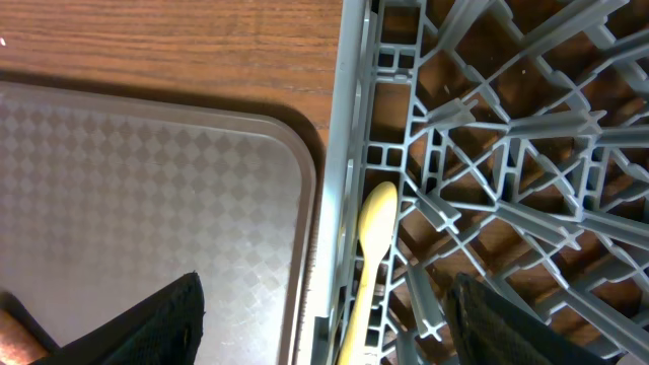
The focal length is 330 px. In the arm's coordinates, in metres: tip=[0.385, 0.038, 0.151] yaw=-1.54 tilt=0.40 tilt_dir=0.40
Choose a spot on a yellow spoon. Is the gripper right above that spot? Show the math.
Yellow spoon: pixel (377, 218)
Spot straight below the gripper: (341, 246)
Offset right in the picture ≈ 0.017 m
Offset up in the picture ≈ 0.003 m
Picture right, in the arm's axes = (cos(yaw), sin(yaw)) = (cos(-1.54), sin(-1.54)) = (0.031, -1.000)
Picture up, in the arm's axes = (-sin(yaw), cos(yaw)) = (1.000, 0.031)
Move = offset right · picture right + offset up · picture up = 0.017 · (0.031, -1.000) + 0.003 · (1.000, 0.031) = (0.004, -0.017) m
New position = tip + move = (0.385, 0.038) + (0.004, -0.017) = (0.389, 0.021) m
Length of the move = √(0.004² + (-0.017)²) = 0.017 m
Lined up (within 0.02 m)? 0.017 < 0.02, so yes
